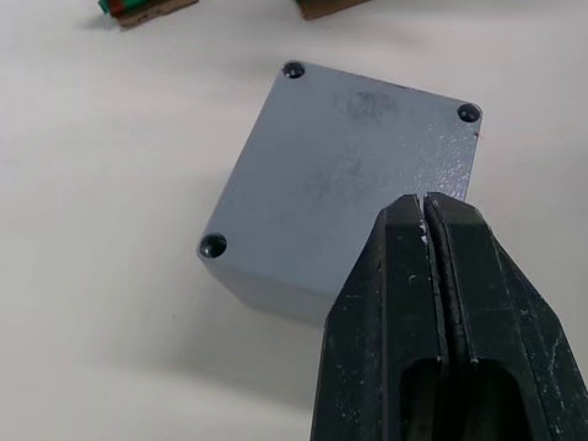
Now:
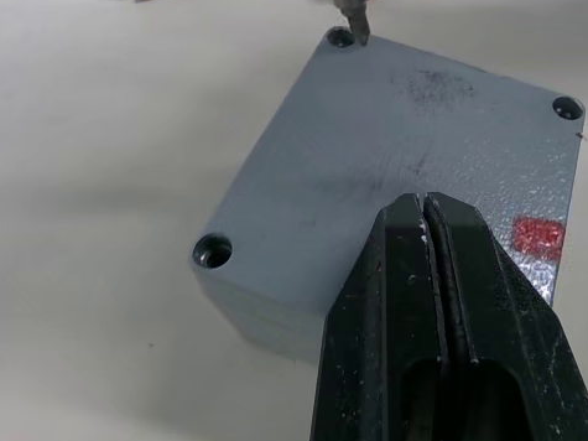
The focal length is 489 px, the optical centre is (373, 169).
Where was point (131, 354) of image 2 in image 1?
[157, 325]
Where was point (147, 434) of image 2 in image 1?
[178, 381]
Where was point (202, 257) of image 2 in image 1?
[206, 250]
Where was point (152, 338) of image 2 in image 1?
[172, 312]
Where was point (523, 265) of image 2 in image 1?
hidden
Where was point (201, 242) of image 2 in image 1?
[204, 240]
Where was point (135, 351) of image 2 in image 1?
[160, 322]
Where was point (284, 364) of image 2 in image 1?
[276, 321]
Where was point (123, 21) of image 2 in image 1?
[112, 50]
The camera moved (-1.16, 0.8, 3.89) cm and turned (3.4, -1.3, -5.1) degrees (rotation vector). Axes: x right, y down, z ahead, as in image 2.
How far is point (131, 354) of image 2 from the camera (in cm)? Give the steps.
Match in image 1: (157, 325)
Lens distortion: small
Corrected for the turn = (157, 325) rotated by (-3.4, 1.3, 5.1) degrees = (152, 336)
Disparity in x = 152 − 131 = 21 px
Pixels from centre = 152 − 373 = -221 px
Depth = (focal length × move right − pixels from centre × move ahead) ÷ disparity = (489 × (-1.16) − (-221) × 3.89) ÷ 21 = (-567.24 − (-859.69)) ÷ 21 = 292.45 ÷ 21 = 13.9 cm
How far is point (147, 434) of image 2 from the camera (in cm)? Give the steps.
Match in image 1: (178, 381)
Lens distortion: small
Corrected for the turn = (178, 381) rotated by (-3.4, 1.3, 5.1) degrees = (166, 396)
Disparity in y = 396 − 434 = -38 px
Pixels from centre = 396 − 169 = 227 px
Depth = (focal length × move down − pixels from centre × move ahead) ÷ disparity = (489 × 0.8 − 227 × 3.89) ÷ (-38) = (391.2 − 883.03) ÷ (-38) = -491.83 ÷ (-38) = 12.9 cm
